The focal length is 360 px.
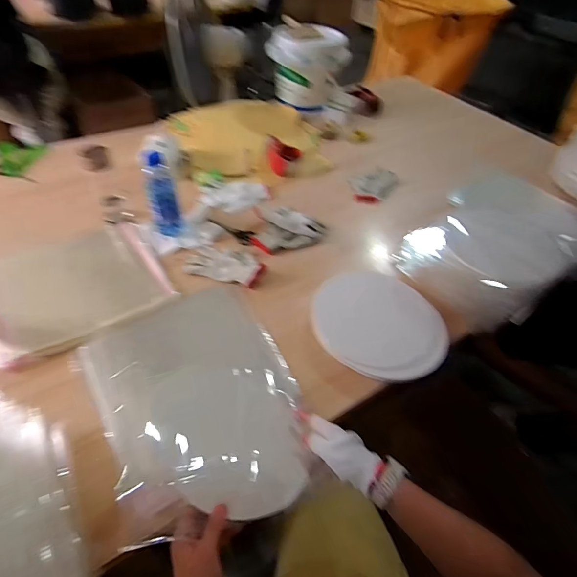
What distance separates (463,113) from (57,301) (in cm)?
137.1

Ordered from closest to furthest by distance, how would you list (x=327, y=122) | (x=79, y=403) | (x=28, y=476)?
(x=28, y=476) → (x=79, y=403) → (x=327, y=122)

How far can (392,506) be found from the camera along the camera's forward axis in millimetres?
466

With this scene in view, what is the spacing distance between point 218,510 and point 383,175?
0.967m

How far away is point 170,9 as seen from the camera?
114.2cm

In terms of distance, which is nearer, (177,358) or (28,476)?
(28,476)

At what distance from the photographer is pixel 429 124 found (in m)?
1.382

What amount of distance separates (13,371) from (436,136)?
146.0cm

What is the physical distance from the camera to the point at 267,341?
2.301ft

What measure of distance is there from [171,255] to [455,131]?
106.7 cm

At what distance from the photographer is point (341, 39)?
3.986 feet

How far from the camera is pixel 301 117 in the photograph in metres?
1.332

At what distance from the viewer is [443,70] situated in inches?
83.30

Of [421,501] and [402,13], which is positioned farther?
[402,13]

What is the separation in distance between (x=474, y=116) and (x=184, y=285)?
1102mm

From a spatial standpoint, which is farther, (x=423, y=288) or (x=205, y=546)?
(x=423, y=288)

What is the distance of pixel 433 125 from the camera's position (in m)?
1.361

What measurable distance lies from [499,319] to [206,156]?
36.19 inches

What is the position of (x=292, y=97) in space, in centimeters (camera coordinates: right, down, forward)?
(1.3, -69.7, 131.1)

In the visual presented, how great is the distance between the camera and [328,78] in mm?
1329

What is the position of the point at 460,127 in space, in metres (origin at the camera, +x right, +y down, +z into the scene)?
(0.592, -0.552, 1.237)

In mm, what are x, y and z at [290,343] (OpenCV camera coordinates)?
(4, 111, 725)

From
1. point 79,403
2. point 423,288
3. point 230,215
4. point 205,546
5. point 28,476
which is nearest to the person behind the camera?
point 205,546
